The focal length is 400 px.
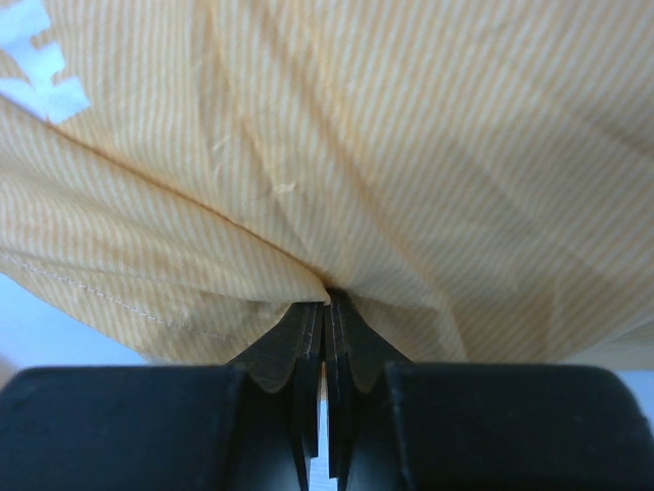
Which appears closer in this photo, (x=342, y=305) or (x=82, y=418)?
(x=82, y=418)

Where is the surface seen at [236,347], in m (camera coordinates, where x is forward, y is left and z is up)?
(0.145, 0.033, -0.035)

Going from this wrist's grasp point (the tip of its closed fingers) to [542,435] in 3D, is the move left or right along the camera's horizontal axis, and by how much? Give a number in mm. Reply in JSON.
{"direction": "right", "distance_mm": 19}

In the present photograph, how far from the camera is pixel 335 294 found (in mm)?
134

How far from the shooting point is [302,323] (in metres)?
0.105

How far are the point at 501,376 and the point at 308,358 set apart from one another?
56mm

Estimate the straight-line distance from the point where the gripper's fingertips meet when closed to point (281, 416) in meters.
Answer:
0.103

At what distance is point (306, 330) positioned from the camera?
0.101 m

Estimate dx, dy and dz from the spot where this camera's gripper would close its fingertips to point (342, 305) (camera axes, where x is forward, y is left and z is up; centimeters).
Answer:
(-2.8, -0.7, 0.2)

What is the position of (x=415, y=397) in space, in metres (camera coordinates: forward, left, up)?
(0.032, -0.007, -0.012)

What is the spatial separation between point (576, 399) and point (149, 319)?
139 mm

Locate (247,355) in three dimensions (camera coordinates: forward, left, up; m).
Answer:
(0.085, 0.017, -0.022)

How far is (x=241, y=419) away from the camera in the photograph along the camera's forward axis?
0.114 feet

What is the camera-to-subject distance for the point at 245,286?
0.124 metres

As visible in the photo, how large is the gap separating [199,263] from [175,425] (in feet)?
0.334

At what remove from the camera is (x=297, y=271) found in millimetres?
126

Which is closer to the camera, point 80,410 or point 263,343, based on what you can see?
point 80,410

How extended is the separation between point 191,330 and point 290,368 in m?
0.078

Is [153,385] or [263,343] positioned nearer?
[153,385]

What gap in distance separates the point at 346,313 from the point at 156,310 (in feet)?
0.231

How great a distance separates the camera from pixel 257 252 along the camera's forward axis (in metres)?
0.123

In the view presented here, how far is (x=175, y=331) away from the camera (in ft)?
0.468

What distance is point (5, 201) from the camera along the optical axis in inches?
5.04
